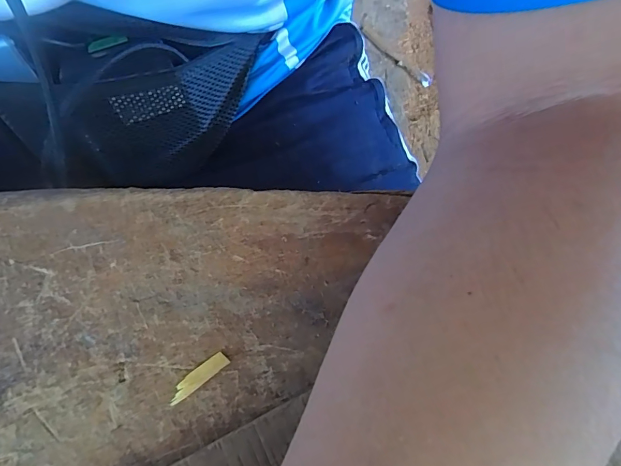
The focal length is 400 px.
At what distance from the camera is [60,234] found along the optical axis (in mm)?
185

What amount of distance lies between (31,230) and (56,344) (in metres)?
0.055

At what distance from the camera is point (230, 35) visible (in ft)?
0.994

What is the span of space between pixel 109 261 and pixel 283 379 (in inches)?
3.71

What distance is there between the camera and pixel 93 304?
0.175 metres

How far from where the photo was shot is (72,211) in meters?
0.189

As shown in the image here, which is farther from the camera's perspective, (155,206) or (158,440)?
(155,206)

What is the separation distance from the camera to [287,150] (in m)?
0.350

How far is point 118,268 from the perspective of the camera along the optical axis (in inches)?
7.12

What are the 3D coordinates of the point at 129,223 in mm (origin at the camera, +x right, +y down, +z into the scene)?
(-85, -5, 188)

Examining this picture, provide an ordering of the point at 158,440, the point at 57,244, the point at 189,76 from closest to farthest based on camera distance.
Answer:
the point at 158,440
the point at 57,244
the point at 189,76

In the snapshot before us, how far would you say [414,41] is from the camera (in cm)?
115.7

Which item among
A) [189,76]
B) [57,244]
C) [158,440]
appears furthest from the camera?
[189,76]

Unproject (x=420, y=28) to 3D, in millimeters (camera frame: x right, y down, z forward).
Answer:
(318, -588, 1163)

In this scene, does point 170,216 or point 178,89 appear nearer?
point 170,216

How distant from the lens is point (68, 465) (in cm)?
15.5

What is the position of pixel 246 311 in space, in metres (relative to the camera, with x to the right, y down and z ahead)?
(-0.029, 0.035, 0.177)

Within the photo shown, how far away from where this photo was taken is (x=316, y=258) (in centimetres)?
18.5

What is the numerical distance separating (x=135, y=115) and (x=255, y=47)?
0.368 feet

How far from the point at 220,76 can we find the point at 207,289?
0.689 feet

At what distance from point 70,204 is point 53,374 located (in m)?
0.076

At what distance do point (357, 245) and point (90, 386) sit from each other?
5.08 inches

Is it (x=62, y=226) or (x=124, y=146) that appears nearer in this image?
(x=62, y=226)
